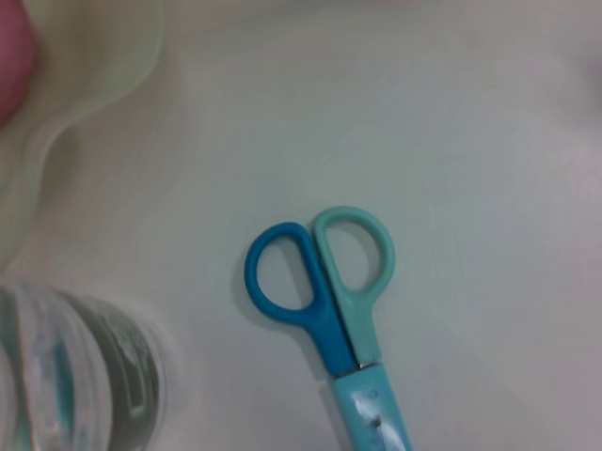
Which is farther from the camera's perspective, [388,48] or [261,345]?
[388,48]

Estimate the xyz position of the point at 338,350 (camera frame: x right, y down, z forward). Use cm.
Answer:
(1.5, 4.1, 19.3)

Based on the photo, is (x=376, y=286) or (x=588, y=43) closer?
(x=376, y=286)

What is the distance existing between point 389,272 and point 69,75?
0.438ft

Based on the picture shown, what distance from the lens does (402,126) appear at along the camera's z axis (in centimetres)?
21.7

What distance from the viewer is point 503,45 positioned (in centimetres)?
22.5

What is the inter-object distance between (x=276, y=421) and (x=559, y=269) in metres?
0.114

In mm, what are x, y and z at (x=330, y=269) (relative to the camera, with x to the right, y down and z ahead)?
(12, 14, 196)

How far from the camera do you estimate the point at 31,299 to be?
10.7cm

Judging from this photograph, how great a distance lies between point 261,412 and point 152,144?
103 millimetres

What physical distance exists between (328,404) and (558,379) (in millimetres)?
80

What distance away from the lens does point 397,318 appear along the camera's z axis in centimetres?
20.2

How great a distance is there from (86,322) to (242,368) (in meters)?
0.083

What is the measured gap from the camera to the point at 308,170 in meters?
0.211

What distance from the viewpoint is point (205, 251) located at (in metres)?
0.203

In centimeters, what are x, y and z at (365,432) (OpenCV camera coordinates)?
(2.3, 6.7, 18.8)

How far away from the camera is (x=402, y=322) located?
20.1cm

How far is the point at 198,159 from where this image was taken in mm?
210

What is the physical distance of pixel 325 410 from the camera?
19.4 centimetres

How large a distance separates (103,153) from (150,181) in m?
0.020
